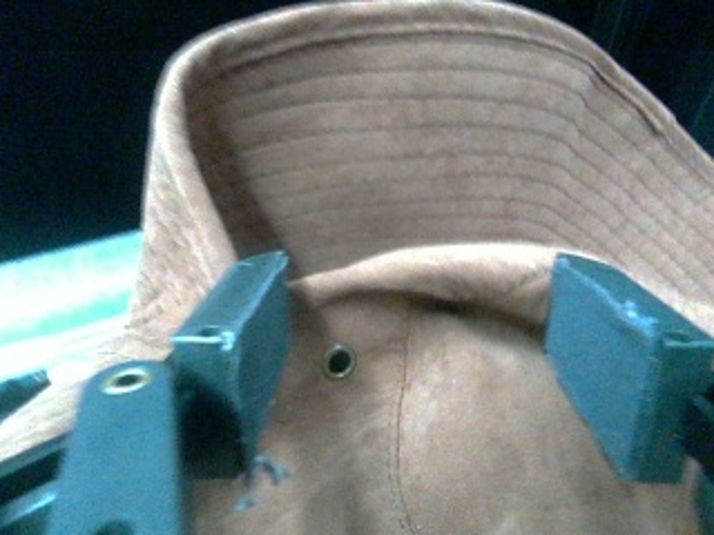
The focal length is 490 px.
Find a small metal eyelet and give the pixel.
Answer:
(340,360)

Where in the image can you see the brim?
(433, 143)

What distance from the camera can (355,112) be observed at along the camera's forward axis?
0.198 m

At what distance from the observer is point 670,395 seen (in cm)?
7.0

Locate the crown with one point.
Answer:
[433, 435]

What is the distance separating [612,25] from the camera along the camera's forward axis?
111.5 cm

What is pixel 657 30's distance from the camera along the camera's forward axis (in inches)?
46.88

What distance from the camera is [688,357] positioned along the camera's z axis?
0.068 m

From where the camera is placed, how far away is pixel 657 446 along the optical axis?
73mm

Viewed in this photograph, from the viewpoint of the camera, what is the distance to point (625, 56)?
119.7cm
